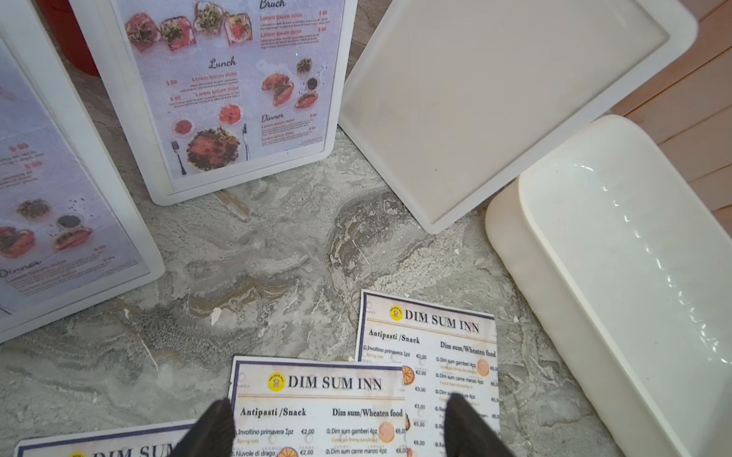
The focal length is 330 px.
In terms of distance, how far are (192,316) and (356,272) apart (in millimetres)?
139

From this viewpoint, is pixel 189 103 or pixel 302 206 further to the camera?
pixel 302 206

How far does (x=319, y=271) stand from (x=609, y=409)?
28.3 centimetres

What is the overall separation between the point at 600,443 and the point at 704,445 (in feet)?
0.44

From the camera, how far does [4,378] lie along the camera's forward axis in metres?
0.19

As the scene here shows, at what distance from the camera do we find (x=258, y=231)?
11.08 inches

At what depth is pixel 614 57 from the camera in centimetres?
21.4

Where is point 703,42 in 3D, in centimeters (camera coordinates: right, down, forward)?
(46.4, -24.2, 49.6)

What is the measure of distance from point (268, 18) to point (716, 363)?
1.901ft

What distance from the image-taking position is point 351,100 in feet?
1.07

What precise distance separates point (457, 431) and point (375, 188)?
0.27 metres

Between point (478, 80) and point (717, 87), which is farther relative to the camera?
point (717, 87)

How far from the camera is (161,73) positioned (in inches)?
7.35

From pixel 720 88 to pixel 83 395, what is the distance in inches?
30.92

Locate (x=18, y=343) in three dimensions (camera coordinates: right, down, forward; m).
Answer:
(-0.230, 0.071, 0.200)

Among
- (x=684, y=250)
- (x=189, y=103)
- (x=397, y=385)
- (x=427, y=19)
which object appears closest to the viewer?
(x=189, y=103)

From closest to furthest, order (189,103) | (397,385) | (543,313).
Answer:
(189,103)
(397,385)
(543,313)

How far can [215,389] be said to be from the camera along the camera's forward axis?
23.3 cm

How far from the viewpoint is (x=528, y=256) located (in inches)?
12.42

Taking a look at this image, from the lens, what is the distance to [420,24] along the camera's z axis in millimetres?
261

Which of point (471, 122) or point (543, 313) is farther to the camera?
point (543, 313)

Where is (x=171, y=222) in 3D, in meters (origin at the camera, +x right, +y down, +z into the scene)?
(-0.160, -0.004, 0.258)

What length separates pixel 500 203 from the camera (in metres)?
0.33
